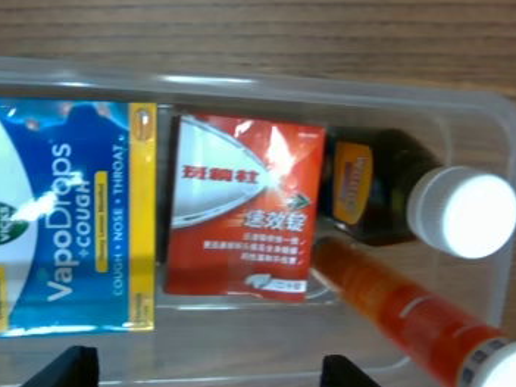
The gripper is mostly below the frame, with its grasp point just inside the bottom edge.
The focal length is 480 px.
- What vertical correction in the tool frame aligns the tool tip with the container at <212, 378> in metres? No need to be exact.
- down by 0.14 m
